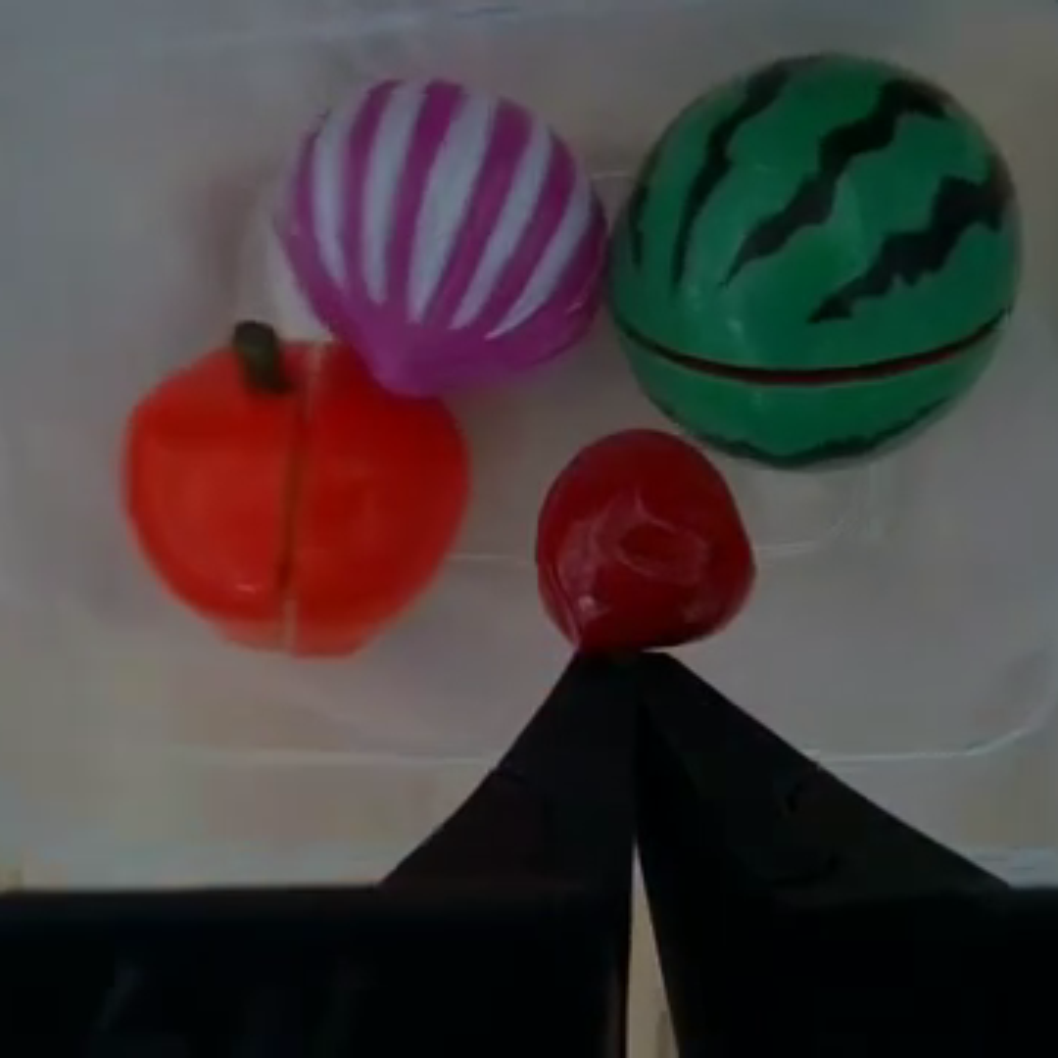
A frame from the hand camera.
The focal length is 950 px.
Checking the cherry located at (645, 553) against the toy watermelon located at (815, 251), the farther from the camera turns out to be the toy watermelon.
